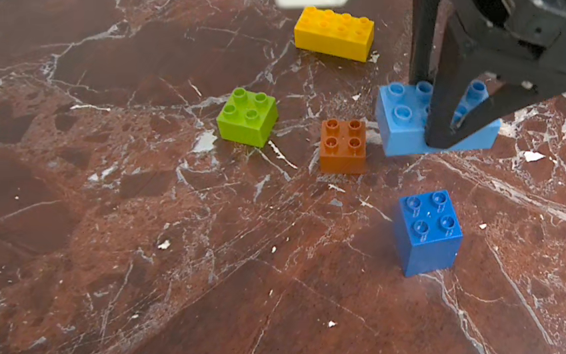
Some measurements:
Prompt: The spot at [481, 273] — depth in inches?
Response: 10.6 inches

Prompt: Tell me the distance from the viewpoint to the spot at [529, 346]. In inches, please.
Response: 9.5 inches

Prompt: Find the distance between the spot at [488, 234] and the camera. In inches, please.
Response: 11.2 inches

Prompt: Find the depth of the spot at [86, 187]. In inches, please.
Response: 13.5 inches

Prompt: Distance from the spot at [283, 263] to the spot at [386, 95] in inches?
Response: 4.7 inches

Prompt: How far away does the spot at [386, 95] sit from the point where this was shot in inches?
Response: 9.3 inches

